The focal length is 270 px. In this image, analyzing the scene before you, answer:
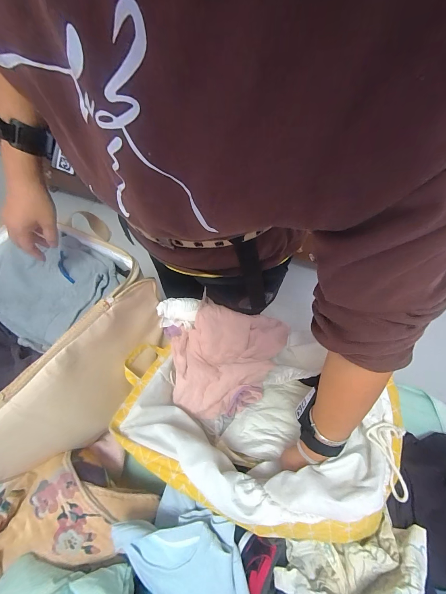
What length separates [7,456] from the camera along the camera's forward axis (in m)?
0.41

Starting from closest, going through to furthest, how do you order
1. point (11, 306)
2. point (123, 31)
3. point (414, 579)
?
point (123, 31)
point (414, 579)
point (11, 306)

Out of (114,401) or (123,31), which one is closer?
(123,31)

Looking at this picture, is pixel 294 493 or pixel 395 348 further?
pixel 294 493

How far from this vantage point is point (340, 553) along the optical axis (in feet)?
1.26

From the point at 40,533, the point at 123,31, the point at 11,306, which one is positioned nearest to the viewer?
the point at 123,31

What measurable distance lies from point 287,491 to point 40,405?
39.6cm

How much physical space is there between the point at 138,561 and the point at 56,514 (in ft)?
0.55

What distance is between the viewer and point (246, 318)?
0.60m

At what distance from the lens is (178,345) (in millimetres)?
618

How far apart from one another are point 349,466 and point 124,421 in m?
0.39

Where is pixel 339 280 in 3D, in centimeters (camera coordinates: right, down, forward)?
(8.7, -1.0, 19.4)

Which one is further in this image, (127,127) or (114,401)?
(114,401)

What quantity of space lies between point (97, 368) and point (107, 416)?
0.12 m

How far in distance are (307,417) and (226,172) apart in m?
0.33

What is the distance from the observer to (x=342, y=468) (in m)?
0.34

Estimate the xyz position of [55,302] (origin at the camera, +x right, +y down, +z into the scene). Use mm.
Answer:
(-325, 17, 555)

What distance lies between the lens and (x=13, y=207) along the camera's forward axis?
0.44 m

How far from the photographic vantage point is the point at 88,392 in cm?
50.2

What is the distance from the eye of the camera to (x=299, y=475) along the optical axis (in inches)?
13.32

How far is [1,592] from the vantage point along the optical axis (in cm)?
37.4

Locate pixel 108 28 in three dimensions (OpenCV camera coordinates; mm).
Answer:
(-60, -143, 165)

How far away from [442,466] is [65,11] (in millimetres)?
811
